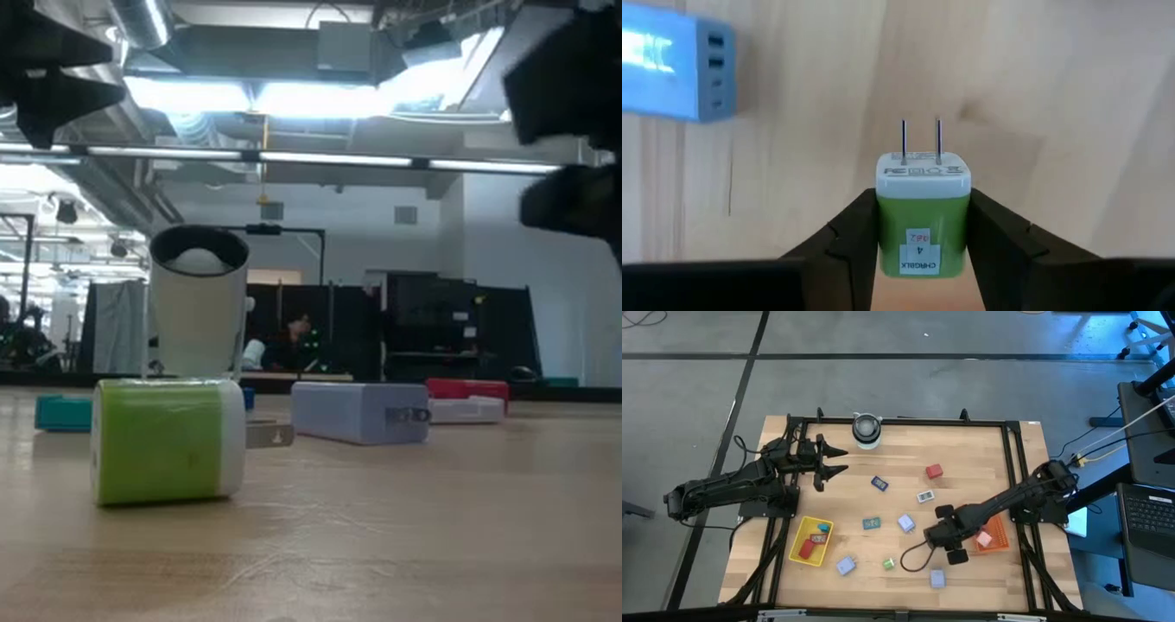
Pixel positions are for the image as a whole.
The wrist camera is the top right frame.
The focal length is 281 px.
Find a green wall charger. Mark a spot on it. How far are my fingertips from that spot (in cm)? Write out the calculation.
Where the fingertips would meet: at (925, 202), depth ≈ 10.9 cm
Green wall charger: at (923, 215), depth ≈ 8.8 cm
Forward = object depth - fingertip depth = 8.8 - 10.9 = -2.1 cm
Right of the fingertips ≈ -0.2 cm
Down from the fingertips ≈ 0.1 cm
Straight-line distance = √(forward² + right² + down²) = √((-2.1)² + (-0.2)² + 0.1²) = 2.1 cm
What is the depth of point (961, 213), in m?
0.089
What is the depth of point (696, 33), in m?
0.110
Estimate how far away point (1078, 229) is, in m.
0.158
